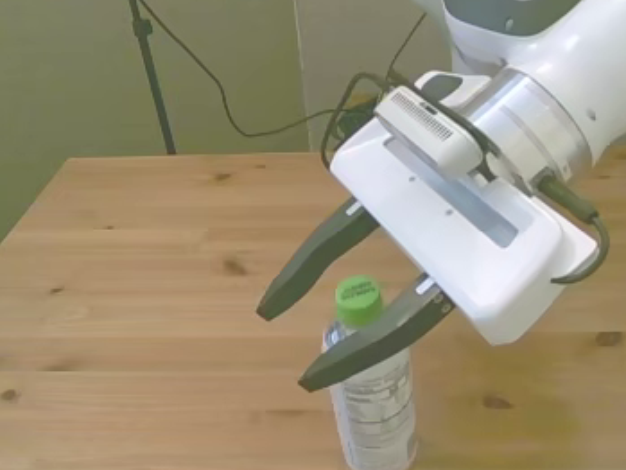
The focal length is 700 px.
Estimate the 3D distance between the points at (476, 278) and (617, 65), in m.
0.157
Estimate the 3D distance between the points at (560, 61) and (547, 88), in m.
0.022
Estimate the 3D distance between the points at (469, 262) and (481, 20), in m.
0.170
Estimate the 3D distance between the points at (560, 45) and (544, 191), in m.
0.093
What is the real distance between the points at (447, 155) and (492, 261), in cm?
8.4
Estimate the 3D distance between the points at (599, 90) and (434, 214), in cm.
12.4
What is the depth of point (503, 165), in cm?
42.0
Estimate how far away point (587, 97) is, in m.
0.422
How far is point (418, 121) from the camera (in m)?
0.474
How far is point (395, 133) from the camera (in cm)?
49.7
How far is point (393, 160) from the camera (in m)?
0.477
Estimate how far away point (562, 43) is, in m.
0.433
